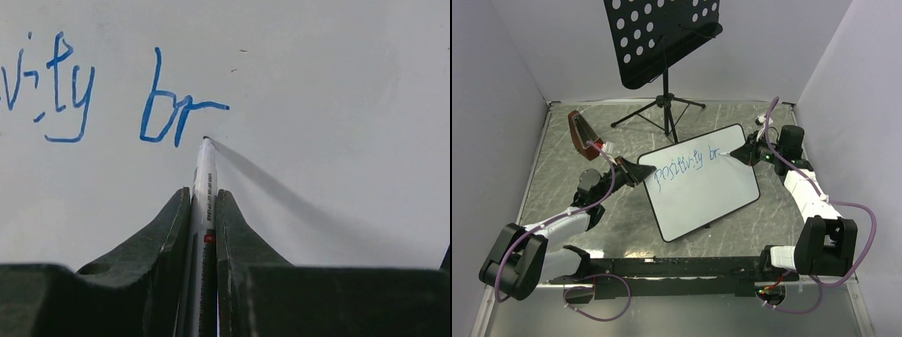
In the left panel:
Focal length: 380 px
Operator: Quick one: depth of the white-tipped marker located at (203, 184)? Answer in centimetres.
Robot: 14.6 centimetres.
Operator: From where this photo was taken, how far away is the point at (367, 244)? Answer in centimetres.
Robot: 18.8 centimetres.
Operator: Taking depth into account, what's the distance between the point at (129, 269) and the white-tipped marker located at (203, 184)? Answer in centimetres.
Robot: 7.0 centimetres.
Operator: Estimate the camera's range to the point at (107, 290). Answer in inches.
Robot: 1.7 inches.
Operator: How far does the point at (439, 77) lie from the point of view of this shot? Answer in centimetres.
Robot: 15.5 centimetres.
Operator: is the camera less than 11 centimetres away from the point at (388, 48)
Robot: Nope.
